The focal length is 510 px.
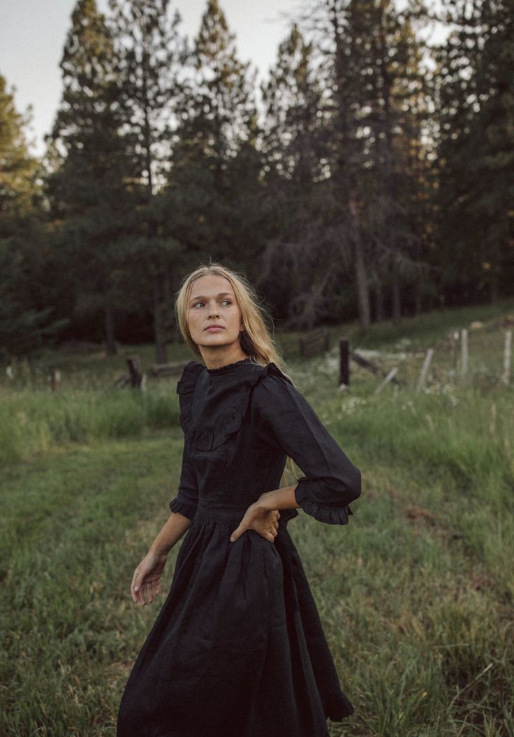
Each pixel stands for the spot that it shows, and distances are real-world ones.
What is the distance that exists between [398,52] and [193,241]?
42.1 ft

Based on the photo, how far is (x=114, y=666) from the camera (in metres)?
2.83

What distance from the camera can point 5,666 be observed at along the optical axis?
280 cm

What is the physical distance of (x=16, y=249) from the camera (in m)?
24.3

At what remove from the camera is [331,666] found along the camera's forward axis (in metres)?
1.88

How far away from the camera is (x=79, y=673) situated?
274 centimetres

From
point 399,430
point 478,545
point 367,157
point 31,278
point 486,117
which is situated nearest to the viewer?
point 478,545

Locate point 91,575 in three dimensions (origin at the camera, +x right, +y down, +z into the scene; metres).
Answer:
(-1.20, 1.50, 3.68)

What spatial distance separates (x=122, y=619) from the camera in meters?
3.25

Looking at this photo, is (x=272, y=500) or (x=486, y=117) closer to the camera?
(x=272, y=500)

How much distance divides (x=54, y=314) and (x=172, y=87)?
15816mm

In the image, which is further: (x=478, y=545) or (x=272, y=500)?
(x=478, y=545)

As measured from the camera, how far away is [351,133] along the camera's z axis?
19281 mm

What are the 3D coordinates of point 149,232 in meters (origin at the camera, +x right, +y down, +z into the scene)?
(-4.17, -5.29, 19.70)

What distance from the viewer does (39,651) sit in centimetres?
295

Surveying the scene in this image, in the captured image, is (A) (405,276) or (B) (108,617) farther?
(A) (405,276)

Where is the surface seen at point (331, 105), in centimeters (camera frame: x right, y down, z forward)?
(276, -974, 1880)

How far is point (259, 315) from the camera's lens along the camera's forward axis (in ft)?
6.12

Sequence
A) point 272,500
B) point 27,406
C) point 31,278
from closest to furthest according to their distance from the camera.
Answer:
point 272,500 → point 27,406 → point 31,278

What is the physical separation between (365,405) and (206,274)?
6592 millimetres

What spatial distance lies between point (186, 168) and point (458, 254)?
1529cm

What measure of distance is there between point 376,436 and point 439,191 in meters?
22.5

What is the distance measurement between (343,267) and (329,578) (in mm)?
18126
